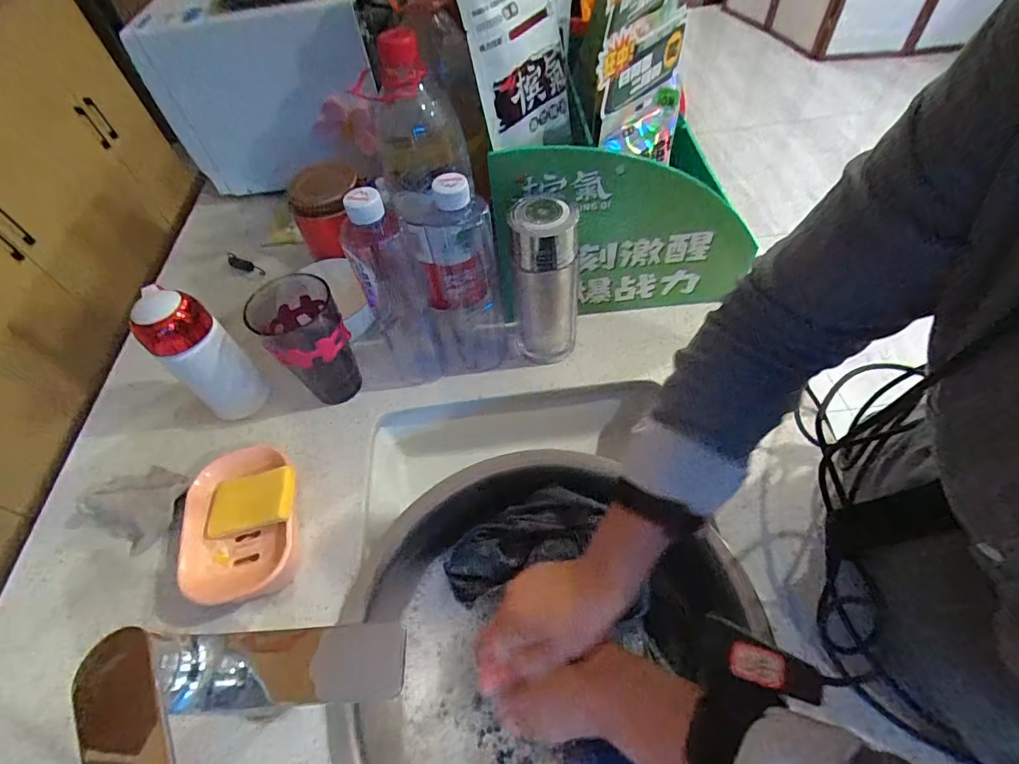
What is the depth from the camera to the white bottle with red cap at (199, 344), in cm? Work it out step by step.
Opposite edges: (140, 290), (262, 405)
Physical size across the line of sight ≈ 17.9 cm
Size in the image = √((262 - 140)² + (405 - 290)²) = 168 px
Focal length ≈ 480 px
Distance from the camera = focal length × physical size / size in the image = 480 × 17.9 / 168 = 51.1 cm
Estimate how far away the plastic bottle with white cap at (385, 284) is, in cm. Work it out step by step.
Opposite edges: (354, 188), (421, 381)
Physical size across the line of sight ≈ 21.5 cm
Size in the image = √((421 - 354)² + (381 - 188)²) = 204 px
Distance from the camera = focal length × physical size / size in the image = 480 × 21.5 / 204 = 50.6 cm
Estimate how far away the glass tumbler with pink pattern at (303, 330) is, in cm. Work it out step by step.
Opposite edges: (265, 283), (359, 391)
Physical size across the line of sight ≈ 15.9 cm
Size in the image = √((359 - 265)² + (391 - 283)²) = 143 px
Distance from the camera = focal length × physical size / size in the image = 480 × 15.9 / 143 = 53.4 cm
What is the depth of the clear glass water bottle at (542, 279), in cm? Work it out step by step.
Opposite edges: (542, 195), (542, 364)
Physical size across the line of sight ≈ 18.5 cm
Size in the image = 364 - 195 = 169 px
Distance from the camera = focal length × physical size / size in the image = 480 × 18.5 / 169 = 52.5 cm
